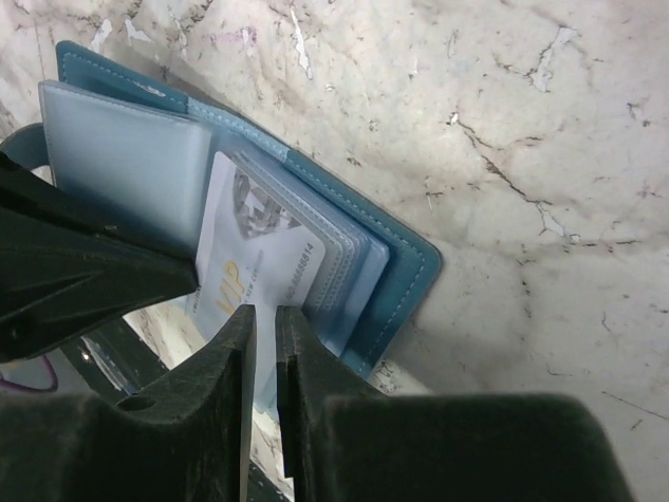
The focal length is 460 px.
Estimate the distance between the fingertips and the wallet near column 169, row 200.
6.2 cm.
